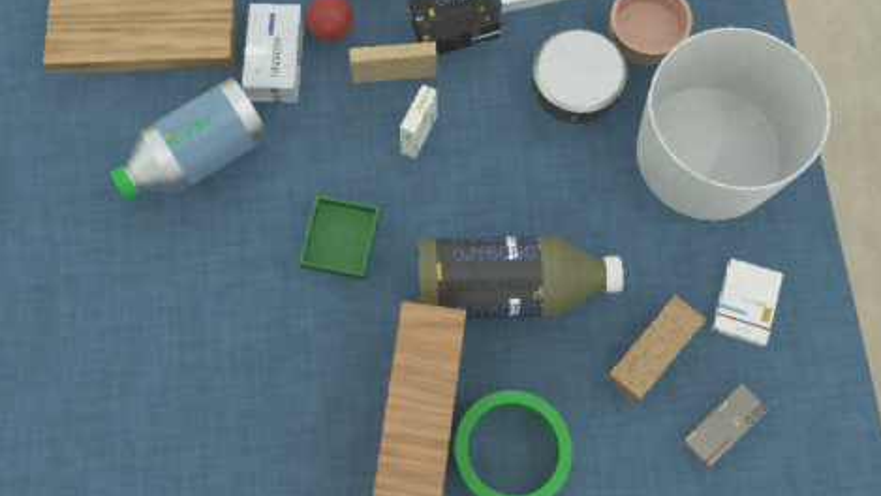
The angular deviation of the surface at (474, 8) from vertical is 90°.
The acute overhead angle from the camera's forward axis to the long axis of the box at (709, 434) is 45°.
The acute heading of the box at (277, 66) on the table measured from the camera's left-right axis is 88°.
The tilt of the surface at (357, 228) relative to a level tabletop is 0°.
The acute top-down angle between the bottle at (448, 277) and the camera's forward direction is 85°.
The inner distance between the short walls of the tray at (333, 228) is 6.0 centimetres.
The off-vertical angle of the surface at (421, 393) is 90°.
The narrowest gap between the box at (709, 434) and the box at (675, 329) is 4.7 centimetres.
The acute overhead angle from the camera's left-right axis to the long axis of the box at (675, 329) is 49°.
